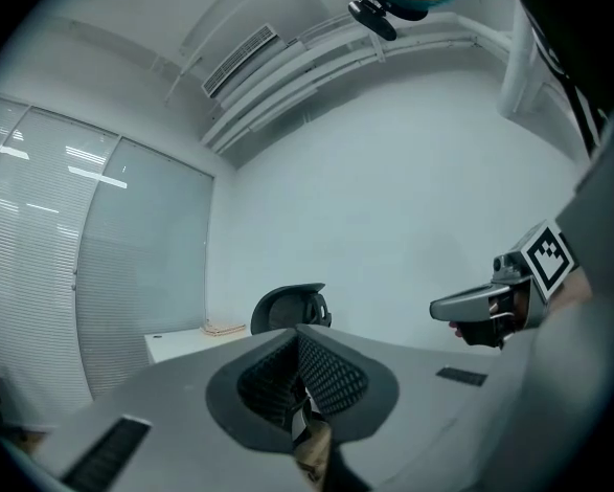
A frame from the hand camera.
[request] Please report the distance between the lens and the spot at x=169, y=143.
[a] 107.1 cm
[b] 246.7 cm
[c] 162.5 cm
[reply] a
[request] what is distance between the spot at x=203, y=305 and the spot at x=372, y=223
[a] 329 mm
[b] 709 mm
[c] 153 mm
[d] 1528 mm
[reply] d
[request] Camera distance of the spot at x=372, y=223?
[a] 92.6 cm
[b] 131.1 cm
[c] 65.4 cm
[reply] a
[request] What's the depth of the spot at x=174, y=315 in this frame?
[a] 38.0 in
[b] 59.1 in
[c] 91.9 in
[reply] a
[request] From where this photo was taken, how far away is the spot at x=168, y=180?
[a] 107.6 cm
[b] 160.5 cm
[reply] a
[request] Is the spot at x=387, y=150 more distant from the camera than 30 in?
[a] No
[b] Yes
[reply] b
